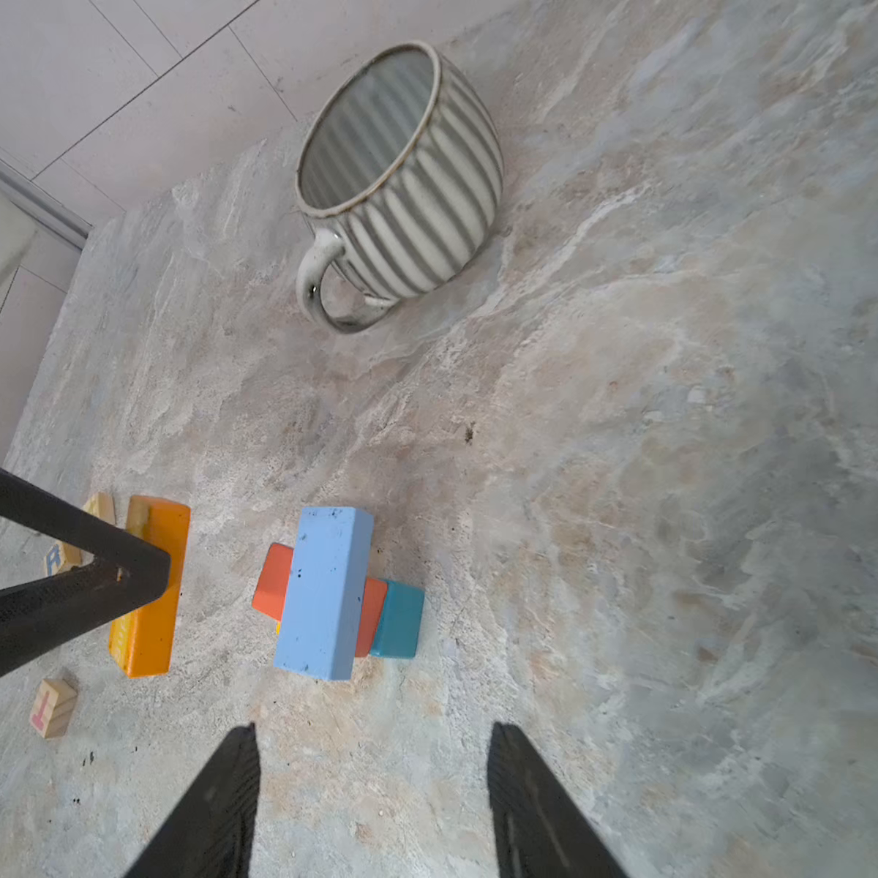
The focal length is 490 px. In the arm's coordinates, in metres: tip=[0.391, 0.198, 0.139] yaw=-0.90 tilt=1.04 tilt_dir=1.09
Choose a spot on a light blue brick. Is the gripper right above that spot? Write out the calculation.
Light blue brick: at (315, 647)
Going straight down, the gripper lands at: (548, 737)
Offset right in the picture ≈ -0.062 m
Offset up in the picture ≈ 0.029 m
Picture right, in the arm's axes = (cos(yaw), sin(yaw)) = (cos(-0.90), sin(-0.90)) = (0.622, -0.783)
Picture up, in the arm's axes = (-sin(yaw), cos(yaw)) = (0.783, 0.622)
Move = offset right * picture right + offset up * picture up = -0.062 * (0.622, -0.783) + 0.029 * (0.783, 0.622) = (-0.016, 0.067) m
New position = tip + move = (0.391, 0.198) + (-0.016, 0.067) = (0.375, 0.265) m
Distance to move = sqrt((-0.016)^2 + 0.067^2) = 0.069 m
Lined up (within 0.02 m)? 0.069 >= 0.02, so no
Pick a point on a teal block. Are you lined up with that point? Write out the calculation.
Teal block: at (398, 629)
Going straight down, the gripper lands at: (548, 737)
Offset right in the picture ≈ -0.052 m
Offset up in the picture ≈ 0.039 m
Picture right, in the arm's axes = (cos(yaw), sin(yaw)) = (cos(-0.90), sin(-0.90)) = (0.622, -0.783)
Picture up, in the arm's axes = (-sin(yaw), cos(yaw)) = (0.783, 0.622)
Move = offset right * picture right + offset up * picture up = -0.052 * (0.622, -0.783) + 0.039 * (0.783, 0.622) = (-0.002, 0.065) m
New position = tip + move = (0.391, 0.198) + (-0.002, 0.065) = (0.389, 0.263) m
Distance to move = sqrt((-0.002)^2 + 0.065^2) = 0.065 m
Lined up (within 0.02 m)? 0.065 >= 0.02, so no
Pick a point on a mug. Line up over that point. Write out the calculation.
Mug: at (398, 181)
Going straight down, the gripper lands at: (548, 737)
Offset right in the picture ≈ -0.008 m
Offset up in the picture ≈ 0.203 m
Picture right, in the arm's axes = (cos(yaw), sin(yaw)) = (cos(-0.90), sin(-0.90)) = (0.622, -0.783)
Picture up, in the arm's axes = (-sin(yaw), cos(yaw)) = (0.783, 0.622)
Move = offset right * picture right + offset up * picture up = -0.008 * (0.622, -0.783) + 0.203 * (0.783, 0.622) = (0.154, 0.133) m
New position = tip + move = (0.391, 0.198) + (0.154, 0.133) = (0.545, 0.331) m
Distance to move = sqrt(0.154^2 + 0.133^2) = 0.203 m
Lined up before moving (within 0.02 m)? 0.203 >= 0.02, so no
